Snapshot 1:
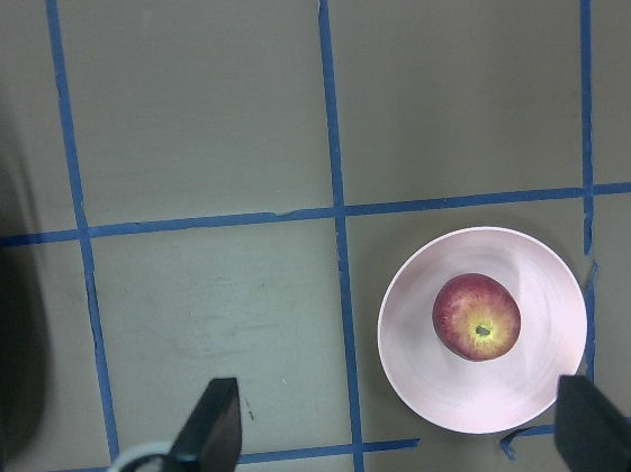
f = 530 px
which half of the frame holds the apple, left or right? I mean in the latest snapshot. right
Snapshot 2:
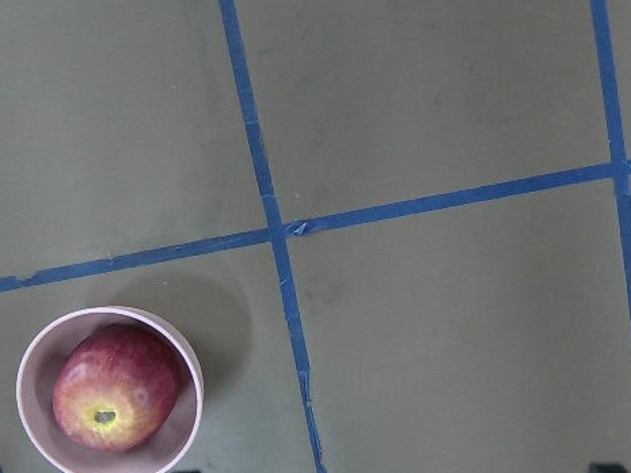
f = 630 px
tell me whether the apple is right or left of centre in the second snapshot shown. left
